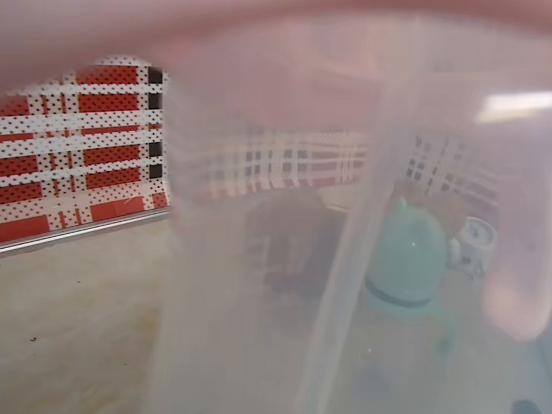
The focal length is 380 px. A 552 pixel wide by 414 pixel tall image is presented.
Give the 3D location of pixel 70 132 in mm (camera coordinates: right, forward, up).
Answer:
(-243, 543, 86)

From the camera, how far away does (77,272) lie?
1.571 ft

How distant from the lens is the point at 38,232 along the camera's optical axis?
57.3 centimetres

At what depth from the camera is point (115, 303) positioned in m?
0.443

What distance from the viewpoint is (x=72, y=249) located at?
0.510 meters

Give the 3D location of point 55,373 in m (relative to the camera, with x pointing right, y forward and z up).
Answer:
(-0.177, 0.370, -0.131)

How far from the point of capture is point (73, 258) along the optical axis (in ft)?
1.632

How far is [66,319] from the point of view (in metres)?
0.422

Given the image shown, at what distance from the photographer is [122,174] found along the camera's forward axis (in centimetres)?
60.5

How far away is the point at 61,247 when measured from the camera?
512mm

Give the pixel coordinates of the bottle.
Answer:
(250, 344)
